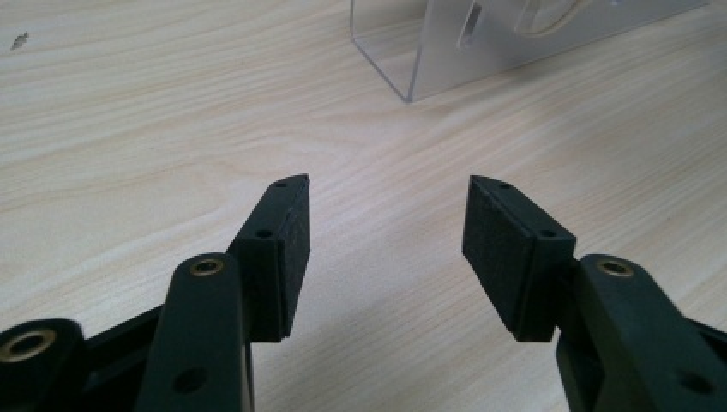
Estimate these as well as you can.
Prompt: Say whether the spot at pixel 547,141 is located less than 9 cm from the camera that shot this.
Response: No

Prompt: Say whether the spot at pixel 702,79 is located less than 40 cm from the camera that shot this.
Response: Yes

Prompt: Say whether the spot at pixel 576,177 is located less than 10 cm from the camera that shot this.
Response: No

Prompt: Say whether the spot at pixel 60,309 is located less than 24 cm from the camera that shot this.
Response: Yes

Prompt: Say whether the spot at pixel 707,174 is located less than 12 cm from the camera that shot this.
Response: No

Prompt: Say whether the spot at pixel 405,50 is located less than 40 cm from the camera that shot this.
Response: Yes

